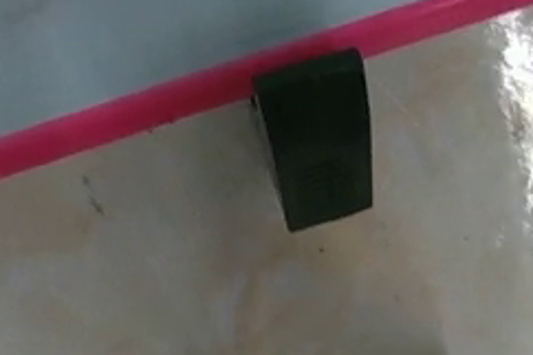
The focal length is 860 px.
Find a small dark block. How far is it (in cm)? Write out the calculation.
Pixel: (309, 106)
Edge pixels: (269, 154), (369, 127)
Span in pixels = sqrt((369 - 269)**2 + (154 - 127)**2) = 104 px
Physical span ~ 1.3 cm
Depth = focal length * physical span / span in pixels = 860 * 1.3 / 104 = 10.8 cm
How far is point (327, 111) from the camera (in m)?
0.11
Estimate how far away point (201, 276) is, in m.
0.14
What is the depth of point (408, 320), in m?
0.15
